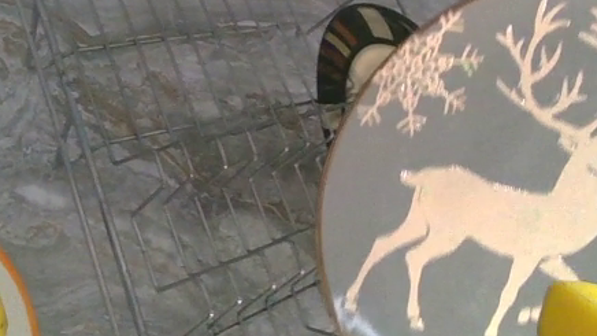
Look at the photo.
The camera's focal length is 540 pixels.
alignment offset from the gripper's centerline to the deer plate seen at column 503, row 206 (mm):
92 to the right, 54 down
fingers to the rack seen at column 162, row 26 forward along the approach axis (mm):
389
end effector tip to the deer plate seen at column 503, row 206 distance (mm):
151
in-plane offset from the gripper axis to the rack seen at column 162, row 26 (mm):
96 to the left, 66 down
